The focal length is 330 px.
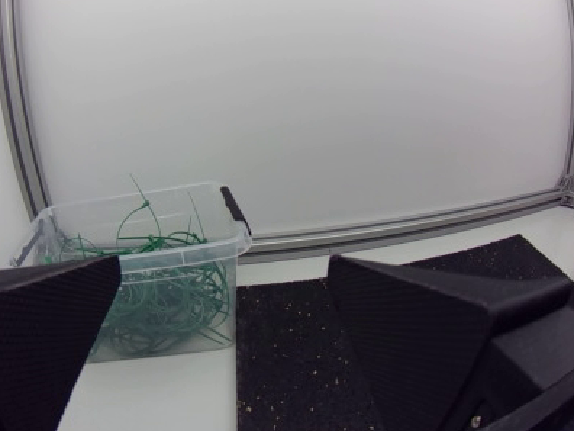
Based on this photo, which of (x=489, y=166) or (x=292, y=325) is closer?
(x=292, y=325)

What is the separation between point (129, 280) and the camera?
312 mm

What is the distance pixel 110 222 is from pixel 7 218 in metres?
0.229

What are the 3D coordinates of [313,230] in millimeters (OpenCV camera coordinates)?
(51, 28, 624)

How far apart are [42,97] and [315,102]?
494 mm

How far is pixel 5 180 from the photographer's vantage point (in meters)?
0.413

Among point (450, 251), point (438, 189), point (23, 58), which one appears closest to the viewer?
point (23, 58)

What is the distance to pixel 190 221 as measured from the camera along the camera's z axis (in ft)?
1.440

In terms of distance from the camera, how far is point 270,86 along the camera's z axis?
0.512 m

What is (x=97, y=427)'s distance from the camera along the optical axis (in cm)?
27.0

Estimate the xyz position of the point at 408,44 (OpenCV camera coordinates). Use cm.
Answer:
(23.6, -29.9, 51.6)

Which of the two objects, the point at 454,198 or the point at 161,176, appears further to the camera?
the point at 454,198

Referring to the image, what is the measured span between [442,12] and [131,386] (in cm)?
79.0

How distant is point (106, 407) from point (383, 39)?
0.688 metres

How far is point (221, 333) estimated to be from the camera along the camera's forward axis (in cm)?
38.7

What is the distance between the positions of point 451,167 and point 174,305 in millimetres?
594

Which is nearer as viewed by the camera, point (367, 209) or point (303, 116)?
point (303, 116)

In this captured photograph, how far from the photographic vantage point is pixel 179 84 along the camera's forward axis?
1.589 feet

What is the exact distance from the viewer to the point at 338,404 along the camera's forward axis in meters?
0.318

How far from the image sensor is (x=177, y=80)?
0.481 metres

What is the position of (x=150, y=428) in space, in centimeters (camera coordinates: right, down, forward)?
(-13.4, 24.1, 28.4)

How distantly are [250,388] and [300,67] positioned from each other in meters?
0.475

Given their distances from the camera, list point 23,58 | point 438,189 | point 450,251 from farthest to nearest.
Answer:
point 438,189 → point 450,251 → point 23,58
